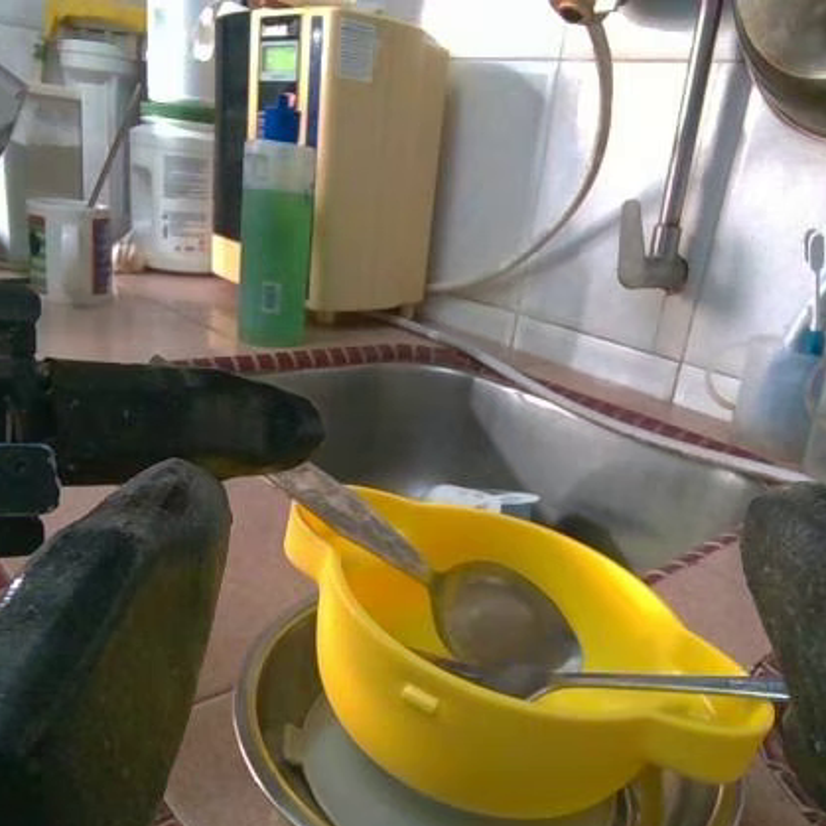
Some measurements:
the steel bowl at [677, 823] vs the cup at [71, 255], which is further away
A. the cup
B. the steel bowl
Answer: A
Is the width of the cup at [71, 255] above 20 cm?
A. Yes
B. No
Answer: B
